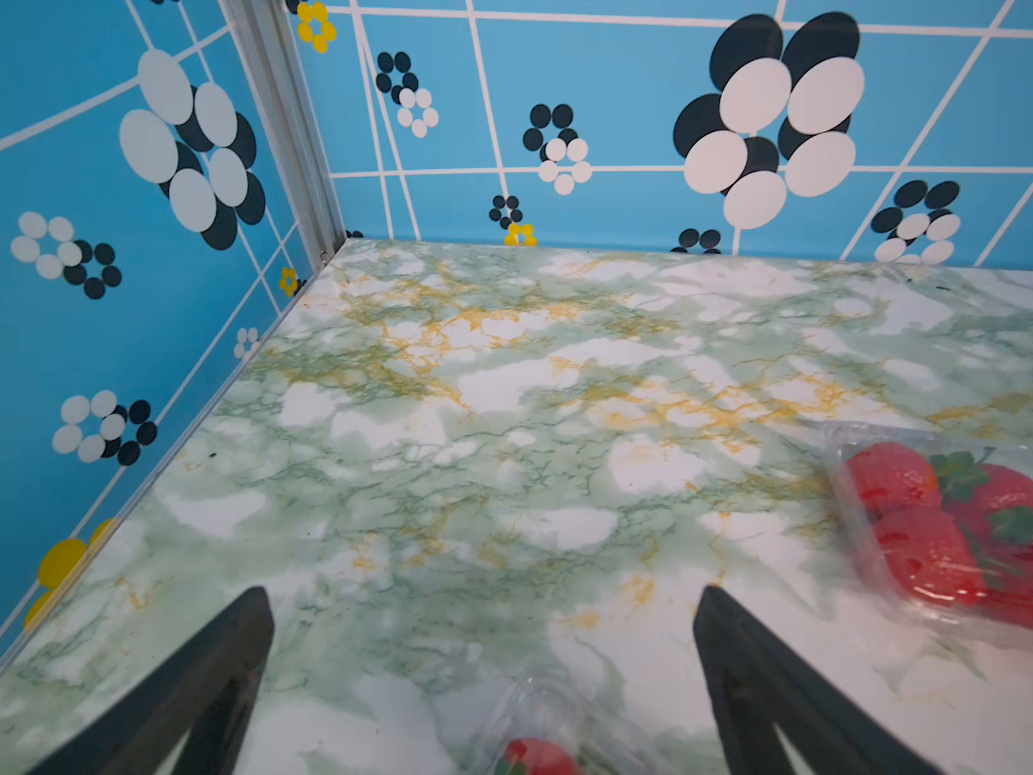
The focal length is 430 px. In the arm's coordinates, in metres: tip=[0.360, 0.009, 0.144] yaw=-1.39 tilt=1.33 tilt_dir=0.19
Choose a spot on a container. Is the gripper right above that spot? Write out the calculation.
Container: pixel (954, 509)
Spot straight below the gripper: (489, 753)
Error right in the picture: about 0.227 m
Error up in the picture: about 0.074 m
Picture right, in the arm's axes = (cos(yaw), sin(yaw)) = (cos(-1.39), sin(-1.39)) = (0.180, -0.984)
Picture up, in the arm's axes = (-sin(yaw), cos(yaw)) = (0.984, 0.180)
Move = error right * picture right + error up * picture up = 0.227 * (0.180, -0.984) + 0.074 * (0.984, 0.180) = (0.114, -0.210) m
Goal = tip + move = (0.360, 0.009) + (0.114, -0.210) = (0.474, -0.201) m
Length of the move = sqrt(0.114^2 + (-0.210)^2) = 0.239 m
Lined up (within 0.02 m)? 0.239 >= 0.02, so no
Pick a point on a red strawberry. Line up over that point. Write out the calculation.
Red strawberry: pixel (924, 547)
Spot straight below the gripper: (489, 753)
Error right in the picture: about 0.204 m
Error up in the picture: about 0.060 m
Picture right, in the arm's axes = (cos(yaw), sin(yaw)) = (cos(-1.39), sin(-1.39)) = (0.180, -0.984)
Picture up, in the arm's axes = (-sin(yaw), cos(yaw)) = (0.984, 0.180)
Move = error right * picture right + error up * picture up = 0.204 * (0.180, -0.984) + 0.060 * (0.984, 0.180) = (0.096, -0.190) m
Goal = tip + move = (0.360, 0.009) + (0.096, -0.190) = (0.456, -0.181) m
Length of the move = sqrt(0.096^2 + (-0.190)^2) = 0.213 m
Lined up before moving (within 0.02 m)? 0.213 >= 0.02, so no
